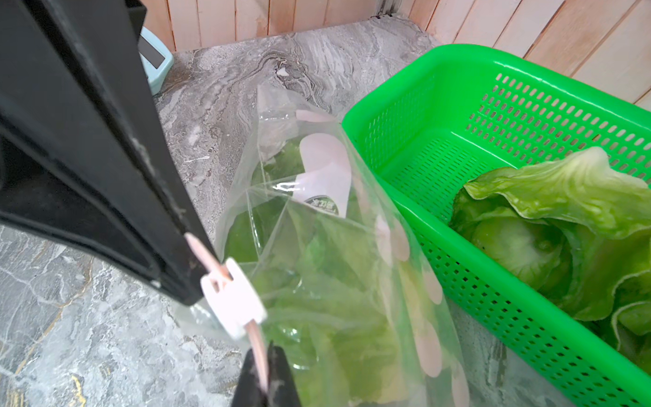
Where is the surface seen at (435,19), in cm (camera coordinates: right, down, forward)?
(19.8, -32.4, 62.0)

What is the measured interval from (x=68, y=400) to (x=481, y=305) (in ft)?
1.06

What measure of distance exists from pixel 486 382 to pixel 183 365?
0.24 metres

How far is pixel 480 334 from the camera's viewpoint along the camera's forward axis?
306mm

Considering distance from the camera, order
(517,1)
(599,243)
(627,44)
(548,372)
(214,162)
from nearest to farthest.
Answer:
(599,243) < (548,372) < (214,162) < (627,44) < (517,1)

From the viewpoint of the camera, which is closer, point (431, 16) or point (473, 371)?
point (473, 371)

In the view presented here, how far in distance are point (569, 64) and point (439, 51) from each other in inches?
9.01

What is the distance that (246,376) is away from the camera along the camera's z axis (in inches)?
2.98

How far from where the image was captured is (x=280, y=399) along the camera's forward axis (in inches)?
2.73

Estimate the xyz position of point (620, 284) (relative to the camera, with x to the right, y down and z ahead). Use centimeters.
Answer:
(19.1, 4.9, 25.3)

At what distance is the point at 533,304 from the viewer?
0.23 m

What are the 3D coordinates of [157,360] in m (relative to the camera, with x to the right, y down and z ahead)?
(-0.134, 0.116, 0.233)

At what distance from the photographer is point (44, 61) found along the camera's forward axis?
0.174 feet

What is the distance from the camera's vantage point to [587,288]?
26.1 cm

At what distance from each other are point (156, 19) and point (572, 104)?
0.57 meters

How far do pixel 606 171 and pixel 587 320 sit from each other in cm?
10.8

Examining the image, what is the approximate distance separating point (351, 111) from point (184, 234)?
240mm

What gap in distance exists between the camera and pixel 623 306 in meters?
0.26

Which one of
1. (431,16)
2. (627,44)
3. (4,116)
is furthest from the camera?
(431,16)

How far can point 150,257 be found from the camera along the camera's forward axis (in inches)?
3.04

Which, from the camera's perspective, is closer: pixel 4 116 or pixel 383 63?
pixel 4 116

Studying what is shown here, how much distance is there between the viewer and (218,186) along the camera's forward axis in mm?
338

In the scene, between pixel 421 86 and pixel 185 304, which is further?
pixel 421 86
